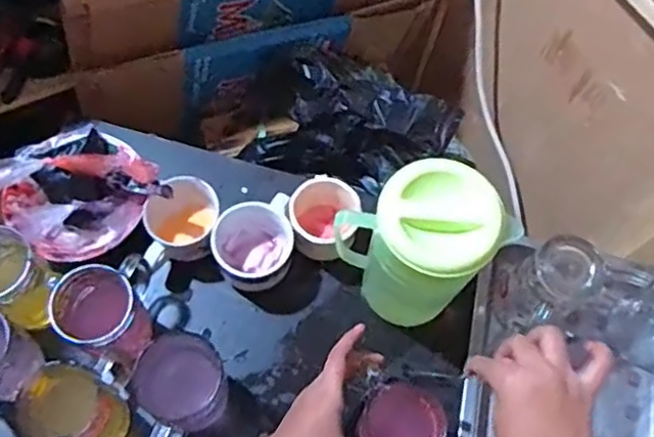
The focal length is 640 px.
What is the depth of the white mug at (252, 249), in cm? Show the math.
Edge pixels: (252, 201), (252, 292)
Real size ≈ 10.2 cm
Size in the image = 292 - 201 = 91 px
Distance = focal length * real size / size in the image = 640 * 10.2 / 91 = 71.7 cm
